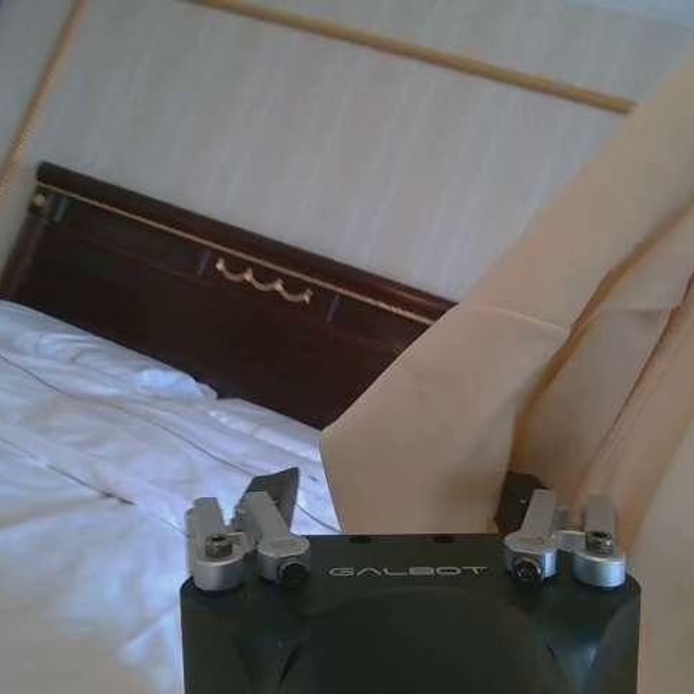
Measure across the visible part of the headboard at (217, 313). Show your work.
Real size ≈ 51.4 cm
Endpoints: (196, 377), (246, 232)
Apparent size = sqrt((246 - 196)^2 + (377 - 232)^2) = 153 px
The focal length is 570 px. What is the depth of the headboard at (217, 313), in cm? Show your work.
Distance from the camera = focal length * real size / apparent size = 570 * 51.4 / 153 = 191.5 cm
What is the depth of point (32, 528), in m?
0.55
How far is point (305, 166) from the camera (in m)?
1.97
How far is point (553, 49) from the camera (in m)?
1.87
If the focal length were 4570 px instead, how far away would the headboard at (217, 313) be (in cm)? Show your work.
Distance from the camera = focal length * real size / apparent size = 4570 * 51.4 / 153 = 1535.3 cm
